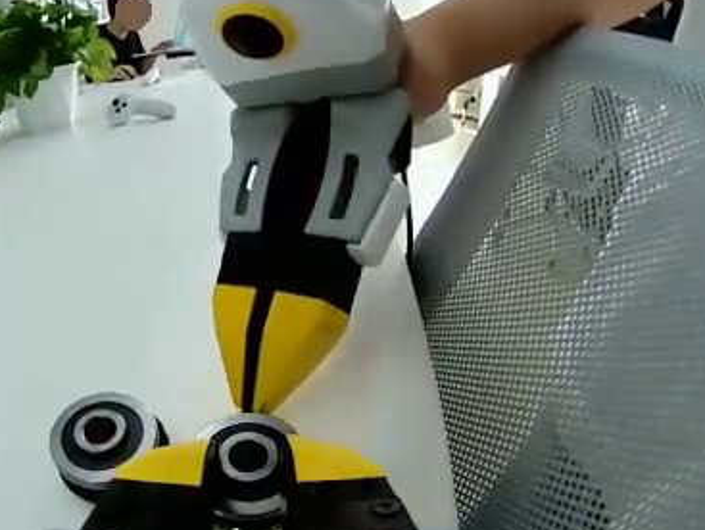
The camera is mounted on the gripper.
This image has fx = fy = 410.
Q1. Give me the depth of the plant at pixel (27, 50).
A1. 47.1 centimetres

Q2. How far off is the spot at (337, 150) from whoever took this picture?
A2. 14.9 centimetres

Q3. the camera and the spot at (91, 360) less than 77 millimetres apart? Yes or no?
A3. no

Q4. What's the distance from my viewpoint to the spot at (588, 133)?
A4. 18.3 centimetres

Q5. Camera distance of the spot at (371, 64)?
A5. 13.2 centimetres

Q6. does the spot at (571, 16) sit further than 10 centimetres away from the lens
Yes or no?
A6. yes

